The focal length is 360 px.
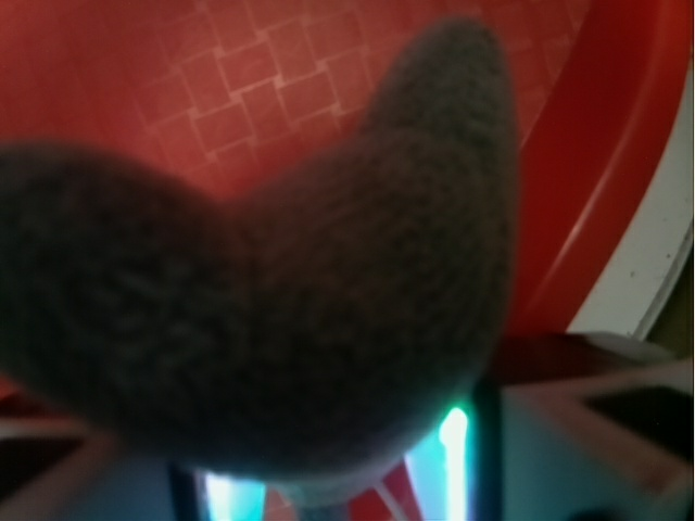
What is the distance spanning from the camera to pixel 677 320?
8.6 centimetres

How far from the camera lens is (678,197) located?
0.076 meters

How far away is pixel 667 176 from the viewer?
74 millimetres

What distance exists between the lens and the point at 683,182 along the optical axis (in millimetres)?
75

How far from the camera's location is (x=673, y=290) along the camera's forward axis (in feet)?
0.273

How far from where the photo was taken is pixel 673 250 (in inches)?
3.15

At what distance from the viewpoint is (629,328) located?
8.5cm
